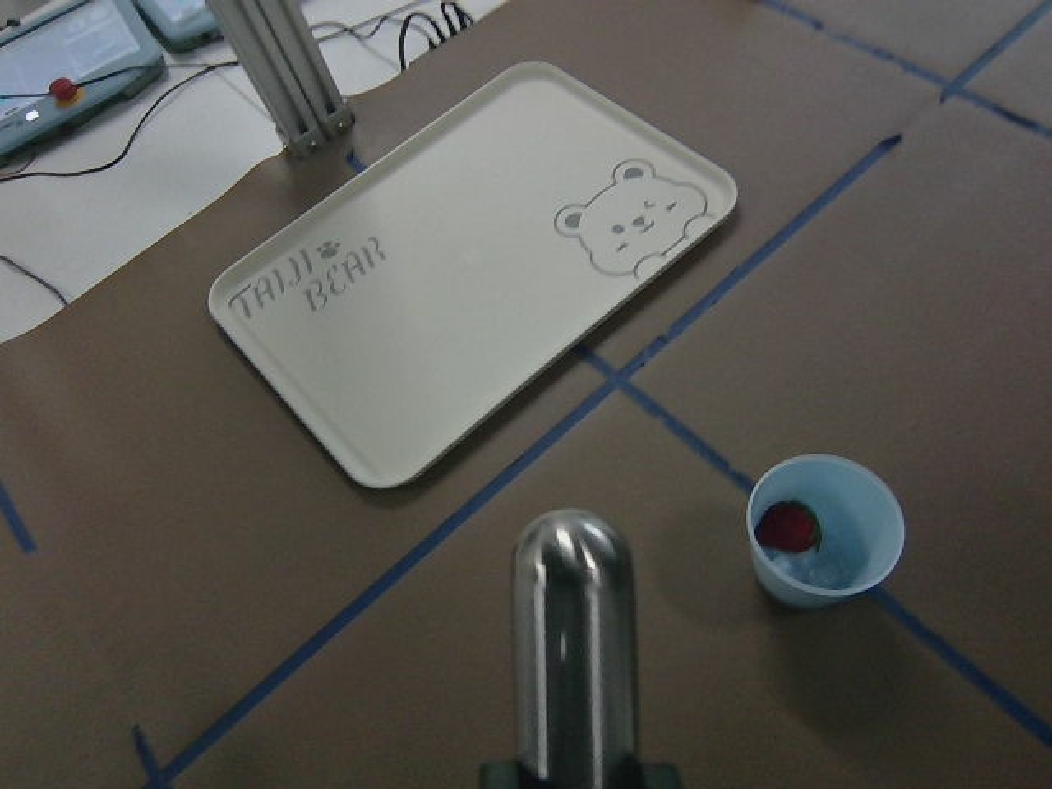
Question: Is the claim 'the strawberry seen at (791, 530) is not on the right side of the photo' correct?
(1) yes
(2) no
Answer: 2

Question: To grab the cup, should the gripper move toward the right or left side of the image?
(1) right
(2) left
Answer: 1

